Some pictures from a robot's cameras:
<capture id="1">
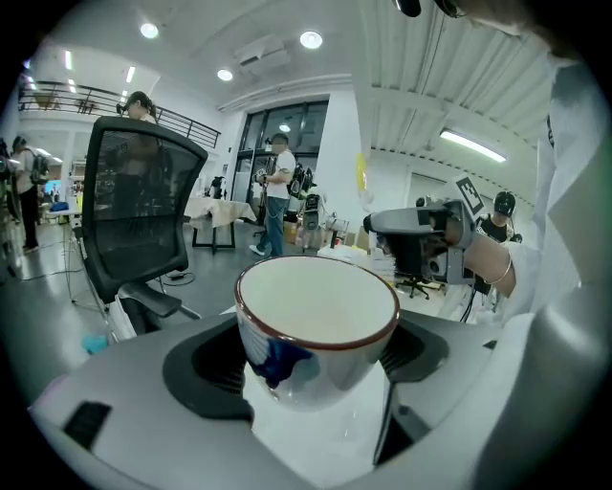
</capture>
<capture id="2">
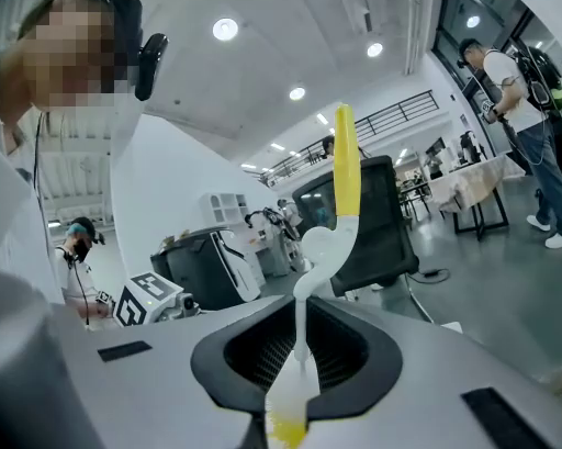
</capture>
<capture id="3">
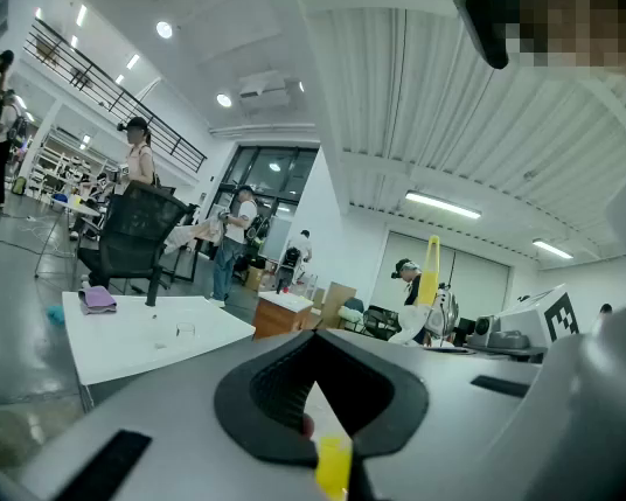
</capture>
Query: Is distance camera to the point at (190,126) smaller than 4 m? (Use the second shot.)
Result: no
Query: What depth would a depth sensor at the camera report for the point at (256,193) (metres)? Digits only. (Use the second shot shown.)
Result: 4.29
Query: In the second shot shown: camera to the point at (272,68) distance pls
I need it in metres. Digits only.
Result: 3.87
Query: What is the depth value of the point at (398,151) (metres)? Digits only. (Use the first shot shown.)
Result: 2.77
